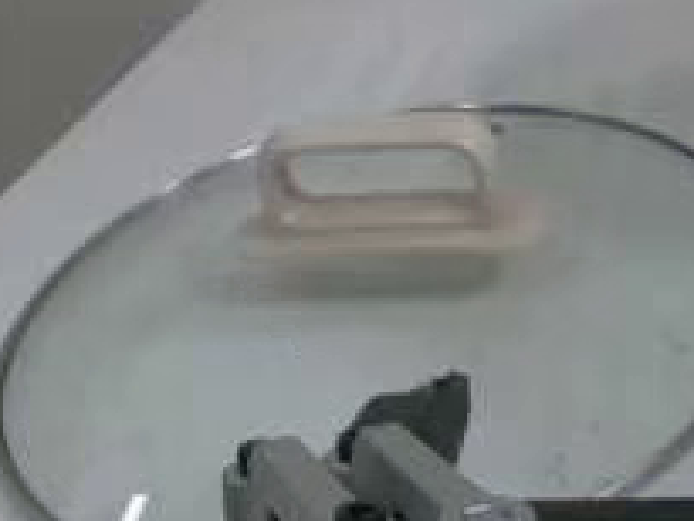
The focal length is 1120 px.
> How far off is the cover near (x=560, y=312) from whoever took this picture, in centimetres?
40.3
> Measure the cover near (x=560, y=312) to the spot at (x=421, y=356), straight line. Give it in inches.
2.0
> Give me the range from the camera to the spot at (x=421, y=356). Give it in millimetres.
400
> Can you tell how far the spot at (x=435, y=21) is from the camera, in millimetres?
672
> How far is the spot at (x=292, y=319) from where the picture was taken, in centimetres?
43.4
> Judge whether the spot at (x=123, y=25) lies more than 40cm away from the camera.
yes
